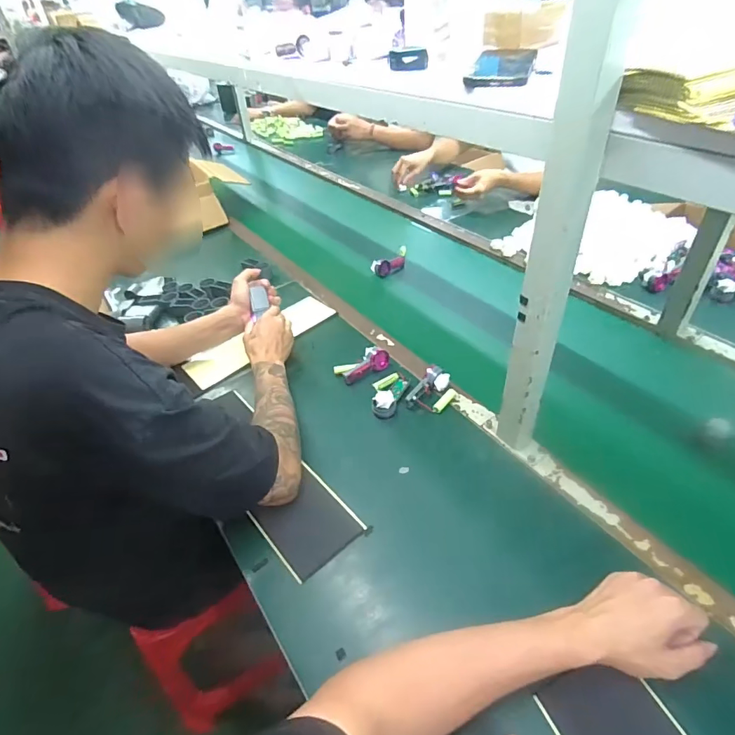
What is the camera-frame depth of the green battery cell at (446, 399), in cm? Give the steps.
Edges: (455, 390), (433, 413)
Physical size across the line of sight ≈ 5.3 cm
Apparent size = √((455 − 433)² + (413 − 390)²) = 32 px
Focal length ≈ 460 px
Distance = focal length × physical size ÷ apparent size = 460 × 5.3 ÷ 32 = 76.2 cm
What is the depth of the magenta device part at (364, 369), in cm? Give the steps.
Edges: (346, 384), (388, 353)
Physical size across the line of sight ≈ 9.5 cm
Apparent size = √((388 − 346)² + (384 − 353)²) = 52 px
Distance = focal length × physical size ÷ apparent size = 460 × 9.5 ÷ 52 = 84.0 cm
